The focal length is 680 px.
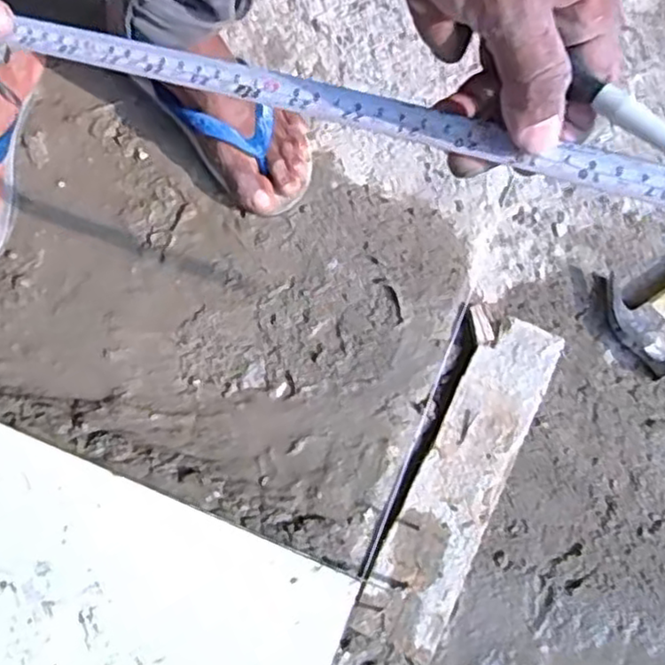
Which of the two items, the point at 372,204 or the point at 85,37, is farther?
the point at 372,204

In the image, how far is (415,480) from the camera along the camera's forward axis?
22.90 inches

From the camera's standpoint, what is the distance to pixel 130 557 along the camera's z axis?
52.8cm

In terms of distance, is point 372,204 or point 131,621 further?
point 372,204

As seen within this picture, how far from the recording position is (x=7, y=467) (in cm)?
55.1

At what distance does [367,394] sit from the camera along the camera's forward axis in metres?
0.602

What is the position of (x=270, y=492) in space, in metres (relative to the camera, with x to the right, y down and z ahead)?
(-0.052, 0.134, 0.570)

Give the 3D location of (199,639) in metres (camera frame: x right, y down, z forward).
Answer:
(-0.099, 0.230, 0.507)

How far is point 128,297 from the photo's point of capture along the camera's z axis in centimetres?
64.2

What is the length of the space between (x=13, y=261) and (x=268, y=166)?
26.1cm

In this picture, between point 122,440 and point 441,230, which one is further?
point 441,230

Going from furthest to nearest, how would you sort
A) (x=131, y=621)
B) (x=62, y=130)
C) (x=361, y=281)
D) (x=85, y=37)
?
(x=62, y=130)
(x=361, y=281)
(x=131, y=621)
(x=85, y=37)

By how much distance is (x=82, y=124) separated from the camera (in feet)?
2.314

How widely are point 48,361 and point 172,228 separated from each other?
17.0cm

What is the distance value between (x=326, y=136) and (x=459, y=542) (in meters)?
0.404

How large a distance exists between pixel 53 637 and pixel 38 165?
44.7 centimetres

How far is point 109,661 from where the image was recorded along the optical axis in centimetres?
50.1

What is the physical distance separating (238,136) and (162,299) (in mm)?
167

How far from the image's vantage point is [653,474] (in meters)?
0.595

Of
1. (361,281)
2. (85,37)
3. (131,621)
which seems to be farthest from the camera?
(361,281)

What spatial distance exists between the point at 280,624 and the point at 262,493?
0.105 meters

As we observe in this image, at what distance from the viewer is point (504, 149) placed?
27.7 cm

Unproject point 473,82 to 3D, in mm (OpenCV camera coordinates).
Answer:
(61, -109, 301)
